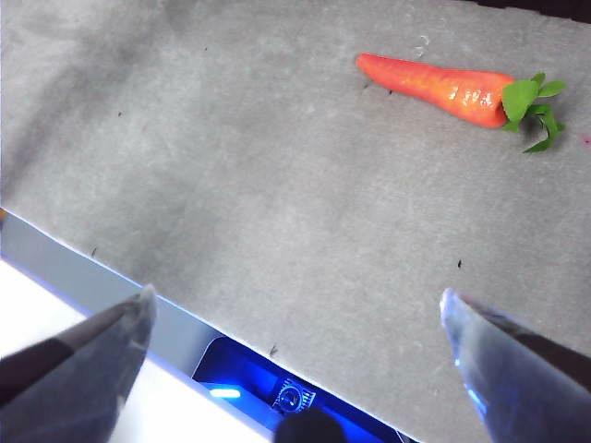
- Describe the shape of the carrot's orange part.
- It is long and tapers from a thick, rounded end to a narrow tip.
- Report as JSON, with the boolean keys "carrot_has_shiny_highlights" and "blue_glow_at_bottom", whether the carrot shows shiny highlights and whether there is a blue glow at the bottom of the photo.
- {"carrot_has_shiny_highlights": true, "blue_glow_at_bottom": true}
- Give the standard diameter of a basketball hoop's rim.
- 18 inches (about 46 cm)
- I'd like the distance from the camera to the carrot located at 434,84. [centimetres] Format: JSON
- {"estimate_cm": 33.4}
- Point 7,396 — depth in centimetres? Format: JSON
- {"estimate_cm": 7.1}
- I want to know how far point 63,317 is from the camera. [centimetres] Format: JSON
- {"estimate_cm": 41.9}
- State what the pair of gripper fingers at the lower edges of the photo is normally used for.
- They are normally used for grasping and holding objects.
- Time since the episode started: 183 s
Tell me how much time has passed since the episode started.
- 183 seconds have passed since the episode started.
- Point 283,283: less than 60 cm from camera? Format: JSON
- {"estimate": true}
